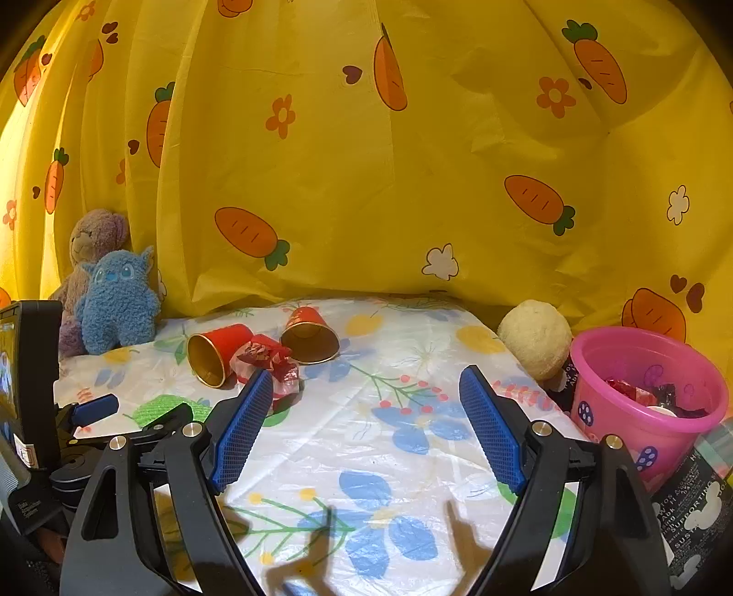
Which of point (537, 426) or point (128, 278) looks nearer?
point (537, 426)

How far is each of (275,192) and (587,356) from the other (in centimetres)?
55.0

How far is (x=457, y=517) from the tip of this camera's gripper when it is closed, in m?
0.149

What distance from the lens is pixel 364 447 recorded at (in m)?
0.238

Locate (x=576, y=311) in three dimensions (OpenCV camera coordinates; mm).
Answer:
(473, 26, 503)

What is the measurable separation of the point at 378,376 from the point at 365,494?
0.164 metres

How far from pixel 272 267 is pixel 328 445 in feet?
1.230

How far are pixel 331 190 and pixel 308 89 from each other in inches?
6.96

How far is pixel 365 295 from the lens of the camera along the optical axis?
1.709ft

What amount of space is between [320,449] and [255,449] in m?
0.064

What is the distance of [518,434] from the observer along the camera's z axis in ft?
0.232

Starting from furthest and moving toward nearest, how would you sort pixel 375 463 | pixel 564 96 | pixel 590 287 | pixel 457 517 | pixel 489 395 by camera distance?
1. pixel 590 287
2. pixel 564 96
3. pixel 375 463
4. pixel 457 517
5. pixel 489 395

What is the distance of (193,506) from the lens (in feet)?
0.146

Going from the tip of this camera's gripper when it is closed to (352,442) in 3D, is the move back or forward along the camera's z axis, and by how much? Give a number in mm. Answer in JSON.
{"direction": "forward", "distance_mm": 115}

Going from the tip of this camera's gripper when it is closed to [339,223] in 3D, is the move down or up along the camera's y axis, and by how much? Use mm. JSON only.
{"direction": "up", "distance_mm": 157}

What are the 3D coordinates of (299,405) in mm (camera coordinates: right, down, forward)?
(-72, 118, 295)

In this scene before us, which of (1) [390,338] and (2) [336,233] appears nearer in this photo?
(1) [390,338]

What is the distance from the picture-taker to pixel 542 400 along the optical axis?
263 mm

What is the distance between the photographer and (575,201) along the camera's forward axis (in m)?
0.423

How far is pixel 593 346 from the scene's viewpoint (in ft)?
0.917

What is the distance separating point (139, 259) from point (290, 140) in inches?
14.64

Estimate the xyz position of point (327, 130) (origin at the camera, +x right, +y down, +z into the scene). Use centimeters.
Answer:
(-5.4, -25.2, 36.4)

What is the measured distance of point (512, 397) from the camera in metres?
0.281

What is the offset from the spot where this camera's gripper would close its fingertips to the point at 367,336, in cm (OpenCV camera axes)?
(0.3, 1.8, 29.5)

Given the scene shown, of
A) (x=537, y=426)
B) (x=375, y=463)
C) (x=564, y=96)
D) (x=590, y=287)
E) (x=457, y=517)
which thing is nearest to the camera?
(x=537, y=426)

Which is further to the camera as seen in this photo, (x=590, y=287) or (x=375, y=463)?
(x=590, y=287)

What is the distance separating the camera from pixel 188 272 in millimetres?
423
